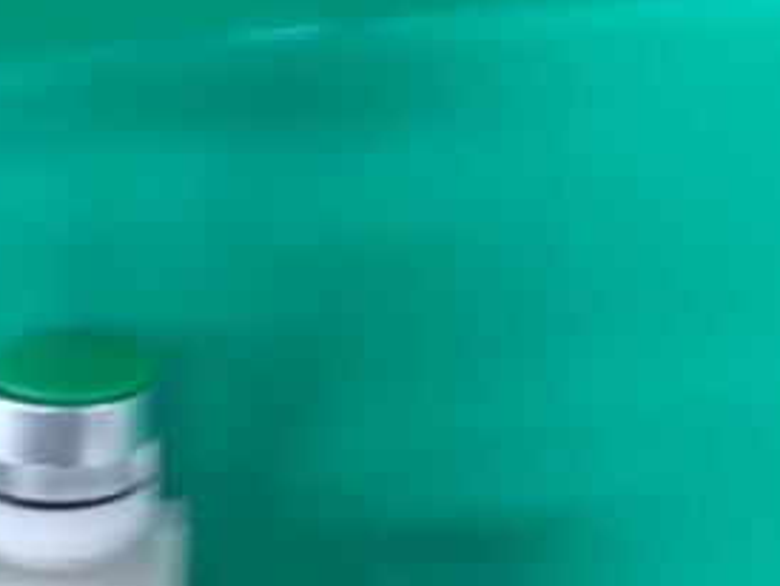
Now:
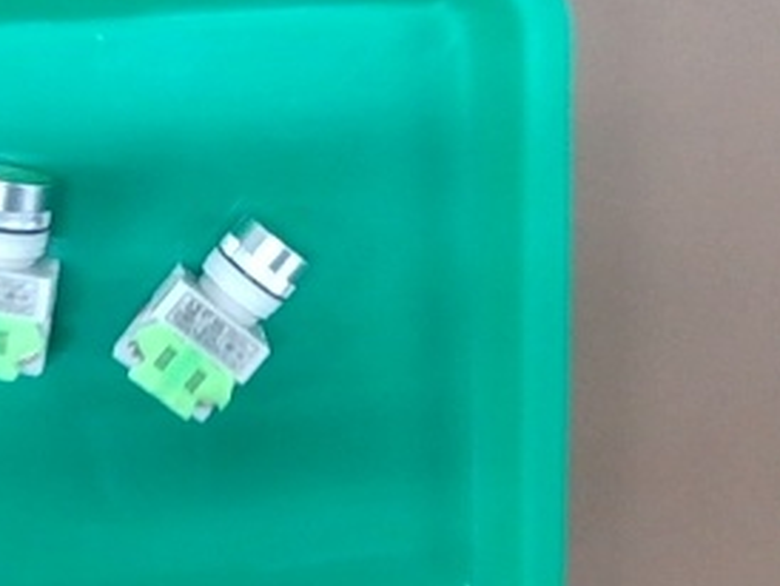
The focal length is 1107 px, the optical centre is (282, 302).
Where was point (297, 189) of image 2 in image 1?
[644, 363]
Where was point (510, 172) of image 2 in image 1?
out of view
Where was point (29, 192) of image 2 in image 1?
[106, 419]
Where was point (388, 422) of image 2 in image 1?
out of view
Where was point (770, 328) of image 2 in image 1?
out of view
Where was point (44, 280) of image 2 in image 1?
out of view
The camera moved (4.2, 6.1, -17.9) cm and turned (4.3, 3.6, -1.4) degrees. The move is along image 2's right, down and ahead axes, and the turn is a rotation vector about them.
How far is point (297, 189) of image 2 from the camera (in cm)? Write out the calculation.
Same point in image 1: (644, 363)
Lens distortion: small
Without the rotation = (644, 363) rotated by (-4.3, -3.6, 1.4) degrees = (568, 453)
Disparity in x = 568 − 297 = 271 px
Pixels from centre = 568 − 282 = 286 px
Depth = (focal length × move right − pixels from centre × move ahead) ÷ disparity = (1107 × 4.2 − 286 × (-17.9)) ÷ 271 = (4649.4 − (-5119.4)) ÷ 271 = 9768.8 ÷ 271 = 36.0 cm
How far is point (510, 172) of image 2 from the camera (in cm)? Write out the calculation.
Same point in image 1: out of view, so can't triangulate
Estimated depth ≈ 35.0 cm
